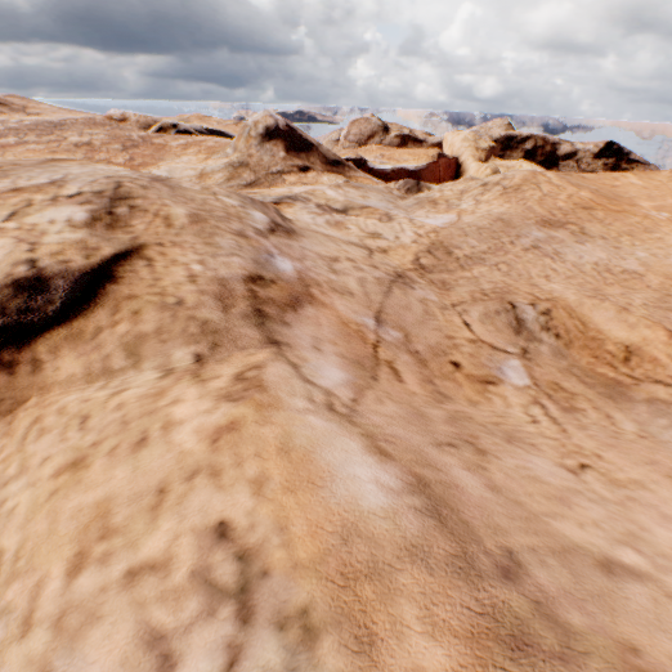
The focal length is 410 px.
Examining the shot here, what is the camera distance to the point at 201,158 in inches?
862

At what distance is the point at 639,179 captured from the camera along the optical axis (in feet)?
39.1

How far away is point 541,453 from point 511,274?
5.25m

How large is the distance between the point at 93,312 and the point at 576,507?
14.6ft

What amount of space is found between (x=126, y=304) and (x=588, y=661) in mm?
4368

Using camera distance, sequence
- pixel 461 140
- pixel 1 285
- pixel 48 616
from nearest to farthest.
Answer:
1. pixel 48 616
2. pixel 1 285
3. pixel 461 140

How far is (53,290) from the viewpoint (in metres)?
4.29

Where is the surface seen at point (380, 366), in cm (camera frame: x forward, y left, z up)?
(454, -50, -34)

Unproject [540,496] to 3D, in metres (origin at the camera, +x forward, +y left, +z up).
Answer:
(2.57, -1.34, -1.05)

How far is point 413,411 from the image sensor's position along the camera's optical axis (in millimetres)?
3718

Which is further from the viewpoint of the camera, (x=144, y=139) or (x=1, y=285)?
(x=144, y=139)

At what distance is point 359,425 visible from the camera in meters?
2.97

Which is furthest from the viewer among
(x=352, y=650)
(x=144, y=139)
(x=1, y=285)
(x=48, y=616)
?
(x=144, y=139)

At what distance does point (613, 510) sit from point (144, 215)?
19.8ft

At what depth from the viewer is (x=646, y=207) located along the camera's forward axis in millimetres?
10218

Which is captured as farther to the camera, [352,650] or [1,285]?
[1,285]

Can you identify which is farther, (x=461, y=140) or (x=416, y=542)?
(x=461, y=140)

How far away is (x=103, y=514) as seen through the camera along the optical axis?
240 centimetres

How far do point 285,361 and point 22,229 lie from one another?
3770 millimetres

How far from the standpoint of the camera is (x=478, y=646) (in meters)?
1.53

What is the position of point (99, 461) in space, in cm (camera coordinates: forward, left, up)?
(278, 154, -83)

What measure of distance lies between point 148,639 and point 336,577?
0.83 m

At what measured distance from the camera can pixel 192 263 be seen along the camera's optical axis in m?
4.93
